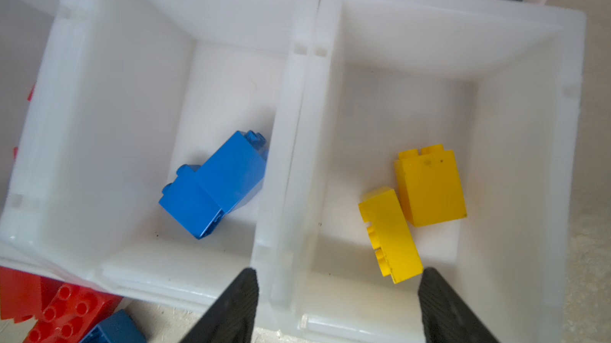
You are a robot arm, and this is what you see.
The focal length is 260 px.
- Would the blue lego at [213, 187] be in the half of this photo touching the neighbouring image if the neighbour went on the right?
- No
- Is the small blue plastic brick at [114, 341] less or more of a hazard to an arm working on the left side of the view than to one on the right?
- More
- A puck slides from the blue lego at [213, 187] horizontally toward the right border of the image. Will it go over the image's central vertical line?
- Yes
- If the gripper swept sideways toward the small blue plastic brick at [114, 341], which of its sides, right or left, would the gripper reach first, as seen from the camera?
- Right
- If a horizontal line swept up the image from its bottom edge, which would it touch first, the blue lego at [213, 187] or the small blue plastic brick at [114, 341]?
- The small blue plastic brick
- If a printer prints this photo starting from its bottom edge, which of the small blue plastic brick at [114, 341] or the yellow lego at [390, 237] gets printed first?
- The small blue plastic brick
